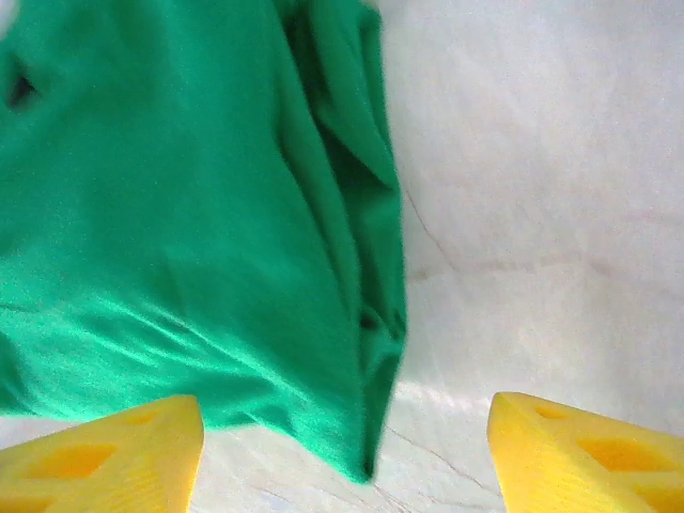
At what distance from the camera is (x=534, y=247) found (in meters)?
0.123

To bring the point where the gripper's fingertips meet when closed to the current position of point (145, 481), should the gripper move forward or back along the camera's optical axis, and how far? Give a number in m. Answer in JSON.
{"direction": "back", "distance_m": 0.023}

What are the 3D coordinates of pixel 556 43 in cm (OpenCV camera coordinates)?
(5.9, -5.8, 11.3)

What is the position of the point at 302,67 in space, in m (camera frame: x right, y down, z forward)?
(-0.010, -0.054, 0.119)

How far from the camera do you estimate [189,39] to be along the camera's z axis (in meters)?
0.100

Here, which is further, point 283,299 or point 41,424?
point 41,424

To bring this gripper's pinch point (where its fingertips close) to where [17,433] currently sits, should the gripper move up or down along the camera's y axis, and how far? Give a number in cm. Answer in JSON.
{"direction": "down", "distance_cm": 6.7}

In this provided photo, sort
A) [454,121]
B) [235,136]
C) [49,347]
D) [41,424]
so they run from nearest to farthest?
[235,136] < [454,121] < [49,347] < [41,424]

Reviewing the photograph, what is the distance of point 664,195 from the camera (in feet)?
0.357

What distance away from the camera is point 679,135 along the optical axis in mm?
106

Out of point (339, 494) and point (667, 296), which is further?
point (339, 494)

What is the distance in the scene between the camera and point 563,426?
72mm

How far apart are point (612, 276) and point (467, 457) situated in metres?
0.075

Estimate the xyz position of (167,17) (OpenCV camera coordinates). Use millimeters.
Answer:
(-41, -59, 101)

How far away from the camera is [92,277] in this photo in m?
0.111

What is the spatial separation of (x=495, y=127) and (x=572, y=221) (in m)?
0.035

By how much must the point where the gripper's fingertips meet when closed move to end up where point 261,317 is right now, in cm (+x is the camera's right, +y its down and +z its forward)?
(-2.0, -2.1, 0.8)

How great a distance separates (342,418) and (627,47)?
120mm

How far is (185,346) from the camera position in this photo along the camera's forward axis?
11.4 centimetres

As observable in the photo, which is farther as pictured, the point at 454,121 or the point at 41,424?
the point at 41,424

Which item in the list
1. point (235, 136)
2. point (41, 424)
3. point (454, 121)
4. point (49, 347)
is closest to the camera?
point (235, 136)

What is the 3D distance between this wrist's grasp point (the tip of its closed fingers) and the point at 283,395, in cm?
3.0

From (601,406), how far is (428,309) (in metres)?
0.057

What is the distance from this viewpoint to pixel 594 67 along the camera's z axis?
0.361ft

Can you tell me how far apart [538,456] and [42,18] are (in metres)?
0.166

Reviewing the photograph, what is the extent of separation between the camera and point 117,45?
0.368ft

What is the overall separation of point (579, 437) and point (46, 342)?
161 millimetres
